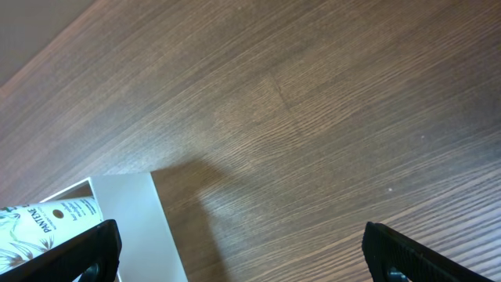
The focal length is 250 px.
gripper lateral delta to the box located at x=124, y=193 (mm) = left 155
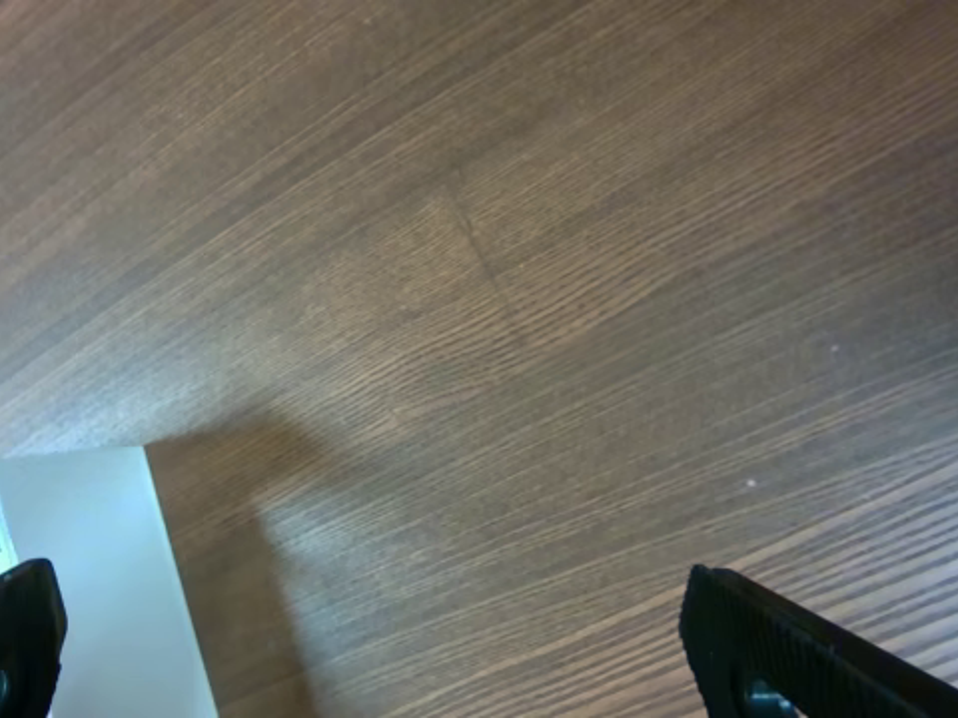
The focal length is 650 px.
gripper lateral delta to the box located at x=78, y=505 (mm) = left 152
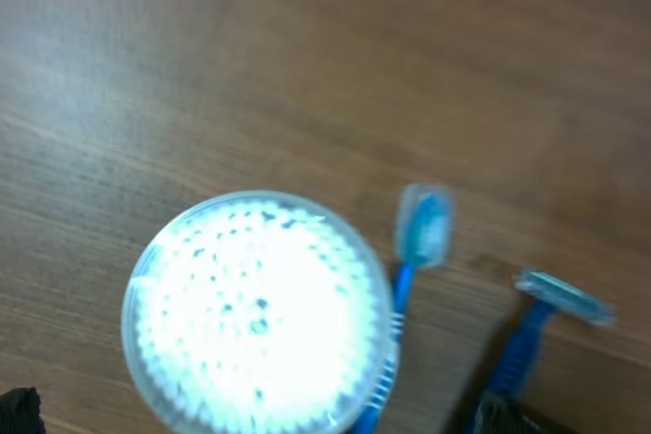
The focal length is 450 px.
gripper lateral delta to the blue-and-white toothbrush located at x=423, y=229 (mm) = right 70
